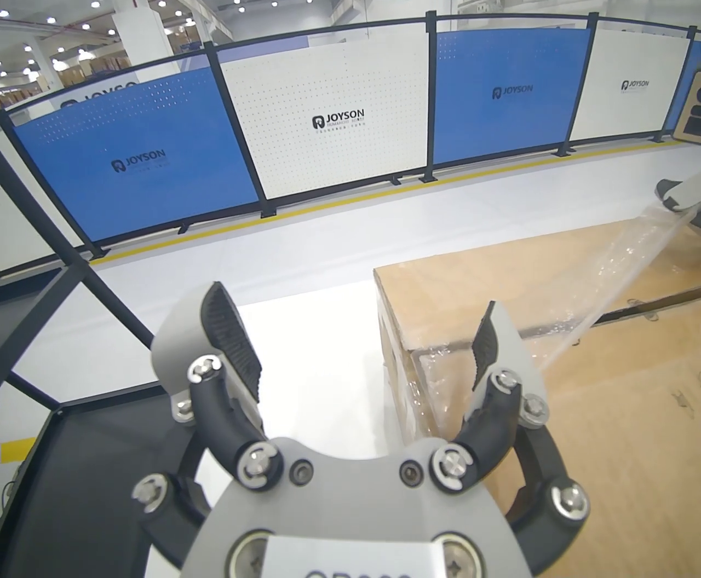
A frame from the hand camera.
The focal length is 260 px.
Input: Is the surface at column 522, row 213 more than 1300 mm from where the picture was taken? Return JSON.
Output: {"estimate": true}
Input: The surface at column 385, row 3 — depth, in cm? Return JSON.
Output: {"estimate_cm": 298.8}
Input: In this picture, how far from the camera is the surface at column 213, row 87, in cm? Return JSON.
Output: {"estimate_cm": 163.9}
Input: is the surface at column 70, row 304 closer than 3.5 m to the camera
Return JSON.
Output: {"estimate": true}
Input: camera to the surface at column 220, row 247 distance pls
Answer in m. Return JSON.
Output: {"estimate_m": 1.919}
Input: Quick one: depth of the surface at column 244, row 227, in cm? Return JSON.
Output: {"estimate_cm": 209.5}
